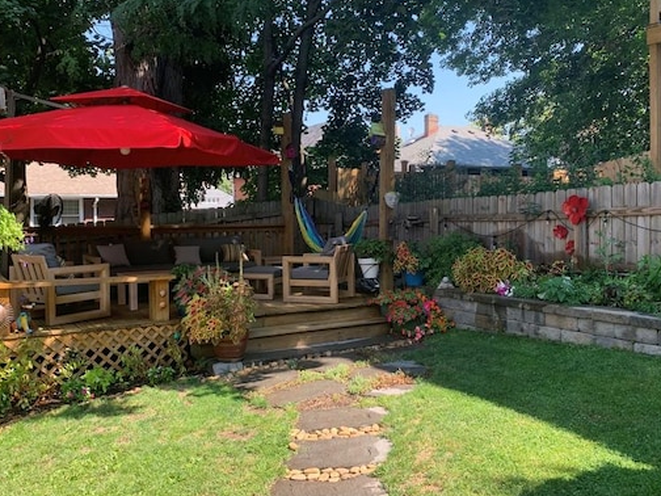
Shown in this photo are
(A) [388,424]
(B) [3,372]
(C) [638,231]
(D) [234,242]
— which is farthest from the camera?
(D) [234,242]

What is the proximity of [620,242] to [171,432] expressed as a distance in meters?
4.74

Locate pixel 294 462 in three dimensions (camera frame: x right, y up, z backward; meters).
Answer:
(-0.21, -1.23, -3.45)

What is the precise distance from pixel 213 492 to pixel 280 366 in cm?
256

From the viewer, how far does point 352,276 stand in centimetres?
727

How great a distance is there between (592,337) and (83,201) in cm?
2450

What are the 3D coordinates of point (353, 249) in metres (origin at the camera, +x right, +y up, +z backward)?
(0.28, -0.02, -7.24)

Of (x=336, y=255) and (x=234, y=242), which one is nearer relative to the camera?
(x=336, y=255)

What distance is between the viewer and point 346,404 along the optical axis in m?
4.42

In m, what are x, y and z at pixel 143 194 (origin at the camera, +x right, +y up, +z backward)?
(-2.74, 0.78, -8.74)

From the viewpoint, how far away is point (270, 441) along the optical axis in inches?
149

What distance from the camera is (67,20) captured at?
10.4 m

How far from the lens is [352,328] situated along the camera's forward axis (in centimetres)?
658

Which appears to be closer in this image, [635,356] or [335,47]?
[635,356]

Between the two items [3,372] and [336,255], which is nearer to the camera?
[3,372]

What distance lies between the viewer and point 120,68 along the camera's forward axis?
1030 cm

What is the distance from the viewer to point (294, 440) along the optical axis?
12.4 ft

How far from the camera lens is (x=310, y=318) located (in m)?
6.51

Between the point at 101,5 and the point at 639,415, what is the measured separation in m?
10.6

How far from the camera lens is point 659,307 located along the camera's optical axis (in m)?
5.07

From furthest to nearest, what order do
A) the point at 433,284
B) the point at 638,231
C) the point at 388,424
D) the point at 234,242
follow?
the point at 234,242, the point at 433,284, the point at 638,231, the point at 388,424

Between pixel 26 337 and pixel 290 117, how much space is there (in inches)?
220

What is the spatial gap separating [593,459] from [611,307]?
8.80 feet
